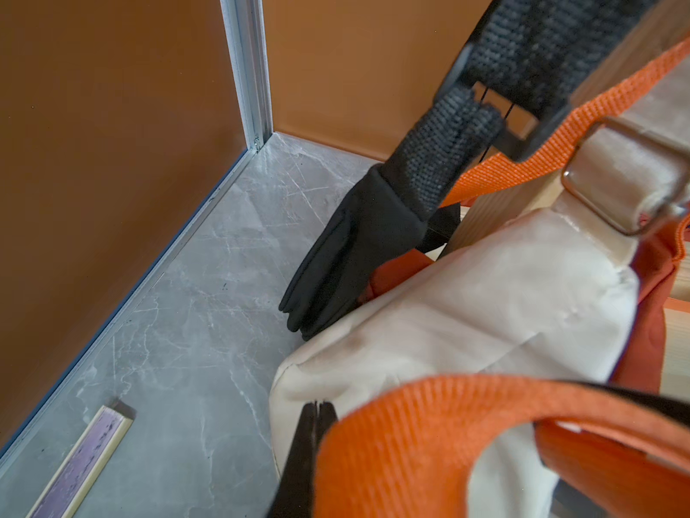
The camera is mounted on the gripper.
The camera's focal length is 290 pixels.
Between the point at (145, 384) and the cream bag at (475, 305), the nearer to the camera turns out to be the cream bag at (475, 305).
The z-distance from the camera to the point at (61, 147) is 0.232 m.
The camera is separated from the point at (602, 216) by 0.099 m.
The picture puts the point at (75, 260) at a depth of 0.274 m.
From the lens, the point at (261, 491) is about 0.240 m away.
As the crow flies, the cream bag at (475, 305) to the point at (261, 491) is 0.236 m.
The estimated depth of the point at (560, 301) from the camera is 0.109 m.
